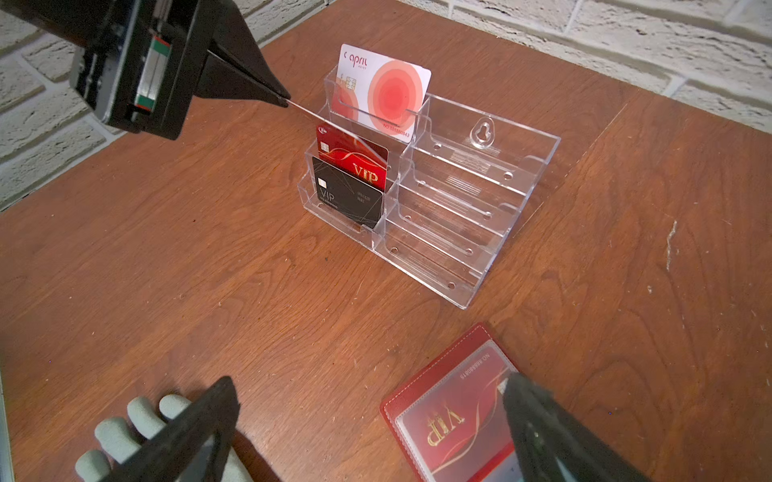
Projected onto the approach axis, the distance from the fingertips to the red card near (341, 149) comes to 21 cm.
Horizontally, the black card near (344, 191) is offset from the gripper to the left.
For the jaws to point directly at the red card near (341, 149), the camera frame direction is up.
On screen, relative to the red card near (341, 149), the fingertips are lower.
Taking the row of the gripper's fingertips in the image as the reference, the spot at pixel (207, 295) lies above it.
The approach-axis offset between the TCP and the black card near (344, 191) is 20 cm.
